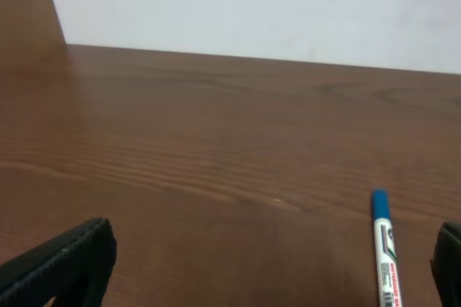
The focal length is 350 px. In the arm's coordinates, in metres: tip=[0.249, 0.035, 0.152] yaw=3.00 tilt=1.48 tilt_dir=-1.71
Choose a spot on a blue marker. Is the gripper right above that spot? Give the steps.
Blue marker: pixel (384, 250)
Spot straight below the gripper: below the image
Error right in the image ≈ 0.089 m
Error up in the image ≈ 0.112 m
Image right, in the arm's axes = (cos(yaw), sin(yaw)) = (cos(3.00), sin(3.00)) = (-0.990, 0.141)
Image up, in the arm's axes = (-sin(yaw), cos(yaw)) = (-0.141, -0.990)
Move = error right × image right + error up × image up = 0.089 × (-0.990, 0.141) + 0.112 × (-0.141, -0.990) = (-0.104, -0.098) m
New position = tip + move = (0.249, 0.035) + (-0.104, -0.098) = (0.145, -0.063) m
Distance to move = √((-0.104)² + (-0.098)²) = 0.143 m
Lined up (within 0.02 m)? 0.143 ≥ 0.02, so no
